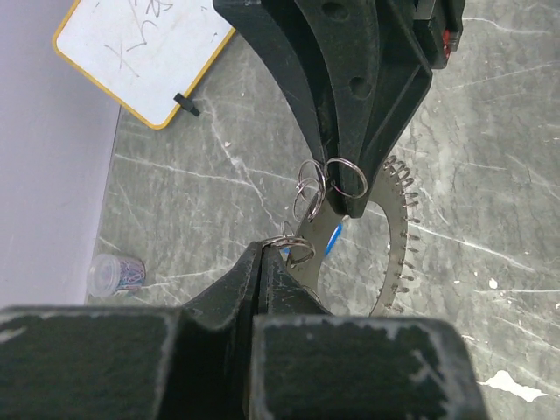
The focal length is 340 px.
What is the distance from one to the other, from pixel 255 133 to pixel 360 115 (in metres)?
0.347

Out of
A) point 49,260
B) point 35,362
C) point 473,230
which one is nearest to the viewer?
point 35,362

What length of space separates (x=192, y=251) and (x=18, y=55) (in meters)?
0.398

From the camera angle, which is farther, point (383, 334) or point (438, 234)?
point (438, 234)

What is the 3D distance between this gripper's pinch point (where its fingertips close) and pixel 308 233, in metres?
0.021

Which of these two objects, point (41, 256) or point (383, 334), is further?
point (41, 256)

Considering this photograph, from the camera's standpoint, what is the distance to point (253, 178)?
1.482 feet

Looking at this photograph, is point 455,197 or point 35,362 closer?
point 35,362

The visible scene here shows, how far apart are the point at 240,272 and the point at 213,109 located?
45.4cm

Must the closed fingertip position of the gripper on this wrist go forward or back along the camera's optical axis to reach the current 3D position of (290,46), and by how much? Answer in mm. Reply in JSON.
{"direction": "back", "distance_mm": 28}

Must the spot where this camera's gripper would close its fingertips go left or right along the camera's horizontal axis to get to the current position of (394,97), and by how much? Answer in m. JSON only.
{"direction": "right", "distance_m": 0.050}

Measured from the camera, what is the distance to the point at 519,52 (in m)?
0.331

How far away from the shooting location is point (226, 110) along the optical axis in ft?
1.653

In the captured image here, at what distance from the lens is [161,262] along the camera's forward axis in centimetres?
49.8

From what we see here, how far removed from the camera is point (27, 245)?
51.5 cm

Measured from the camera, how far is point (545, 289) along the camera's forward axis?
282 mm

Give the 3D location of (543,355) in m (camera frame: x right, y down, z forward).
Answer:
(0.214, 0.116, 0.274)

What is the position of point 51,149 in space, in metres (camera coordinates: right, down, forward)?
(-0.369, -0.102, 0.549)

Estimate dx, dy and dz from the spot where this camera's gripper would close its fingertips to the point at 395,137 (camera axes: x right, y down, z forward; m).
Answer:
(0.057, -0.056, 0.021)

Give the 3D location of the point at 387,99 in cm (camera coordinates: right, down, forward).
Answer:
(4.8, -5.0, 15.2)

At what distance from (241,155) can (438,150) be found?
24.7cm

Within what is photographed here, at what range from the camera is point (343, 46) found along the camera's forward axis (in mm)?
111

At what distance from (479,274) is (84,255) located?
59.1 centimetres

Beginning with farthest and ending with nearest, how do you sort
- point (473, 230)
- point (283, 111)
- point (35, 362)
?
point (283, 111), point (473, 230), point (35, 362)

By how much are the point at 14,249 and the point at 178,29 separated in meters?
0.405

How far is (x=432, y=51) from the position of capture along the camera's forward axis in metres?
0.143

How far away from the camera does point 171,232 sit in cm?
50.1
